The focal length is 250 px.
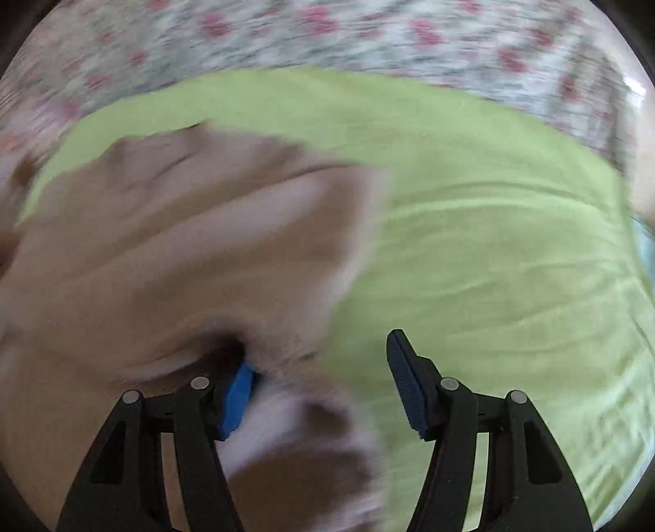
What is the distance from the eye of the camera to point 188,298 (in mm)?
138

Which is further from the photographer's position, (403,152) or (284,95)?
(284,95)

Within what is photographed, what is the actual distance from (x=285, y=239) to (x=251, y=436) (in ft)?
0.389

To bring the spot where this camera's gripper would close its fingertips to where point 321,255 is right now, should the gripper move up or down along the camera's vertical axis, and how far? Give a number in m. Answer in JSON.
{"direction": "up", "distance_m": 0.045}

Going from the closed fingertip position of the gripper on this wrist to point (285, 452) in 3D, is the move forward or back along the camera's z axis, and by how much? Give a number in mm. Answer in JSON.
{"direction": "back", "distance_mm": 27}

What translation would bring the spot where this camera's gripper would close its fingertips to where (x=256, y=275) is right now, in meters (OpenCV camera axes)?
(-0.041, -0.033, 0.015)

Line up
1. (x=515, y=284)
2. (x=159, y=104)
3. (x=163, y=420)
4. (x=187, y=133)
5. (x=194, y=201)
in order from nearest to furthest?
(x=163, y=420), (x=515, y=284), (x=194, y=201), (x=187, y=133), (x=159, y=104)

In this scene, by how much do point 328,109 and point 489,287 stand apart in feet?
0.745

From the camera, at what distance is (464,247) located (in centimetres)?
16.7

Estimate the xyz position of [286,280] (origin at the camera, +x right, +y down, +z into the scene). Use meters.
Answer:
(-0.021, 0.006, 0.141)

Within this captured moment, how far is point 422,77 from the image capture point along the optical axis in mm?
240

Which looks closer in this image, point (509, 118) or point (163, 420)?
point (163, 420)

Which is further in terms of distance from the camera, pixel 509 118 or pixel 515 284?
pixel 509 118

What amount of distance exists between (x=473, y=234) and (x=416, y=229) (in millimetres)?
48

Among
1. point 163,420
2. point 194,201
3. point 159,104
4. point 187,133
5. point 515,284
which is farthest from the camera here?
point 159,104

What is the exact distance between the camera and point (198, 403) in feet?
0.202

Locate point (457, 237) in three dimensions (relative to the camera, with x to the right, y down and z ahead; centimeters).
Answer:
(10.0, -2.4, 17.1)

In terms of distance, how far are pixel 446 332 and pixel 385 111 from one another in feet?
0.732

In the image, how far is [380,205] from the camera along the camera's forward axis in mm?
184

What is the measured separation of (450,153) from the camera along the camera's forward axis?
207mm

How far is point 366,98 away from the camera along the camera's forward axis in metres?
0.229

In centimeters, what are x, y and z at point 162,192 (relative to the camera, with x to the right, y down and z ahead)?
(-14.7, -7.0, 18.8)

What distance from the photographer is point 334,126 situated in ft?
0.724

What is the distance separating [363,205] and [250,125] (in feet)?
0.516

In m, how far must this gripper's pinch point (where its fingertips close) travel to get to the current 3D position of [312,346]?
0.009

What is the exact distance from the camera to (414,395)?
0.077 metres

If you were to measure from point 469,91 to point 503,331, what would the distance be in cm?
31.5
